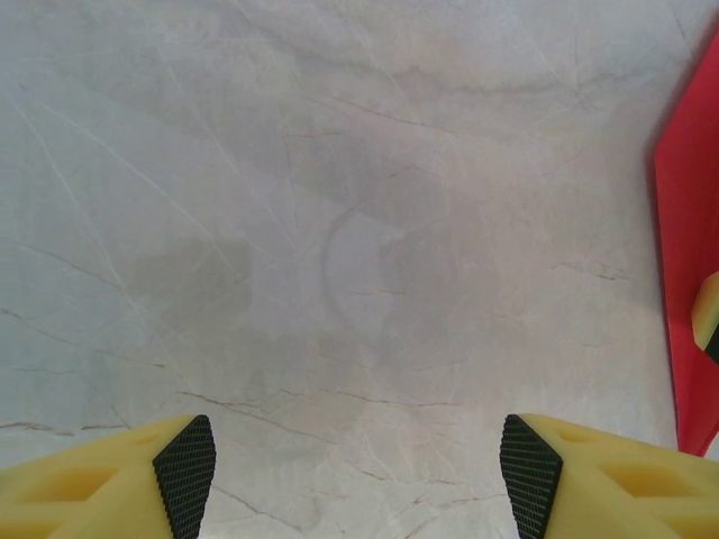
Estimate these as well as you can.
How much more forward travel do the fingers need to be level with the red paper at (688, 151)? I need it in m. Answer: Approx. 0.119 m.
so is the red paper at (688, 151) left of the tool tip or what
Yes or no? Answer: no
